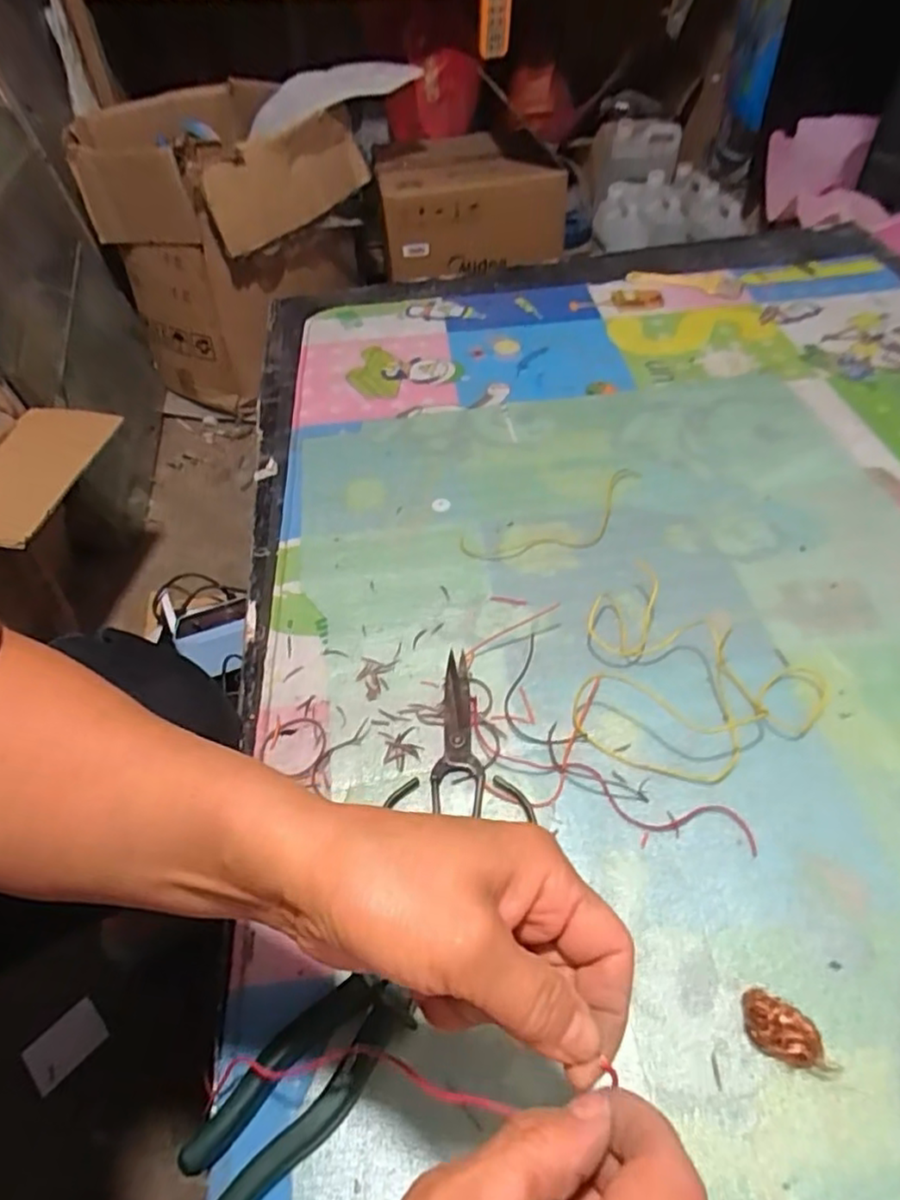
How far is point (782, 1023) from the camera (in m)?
0.365
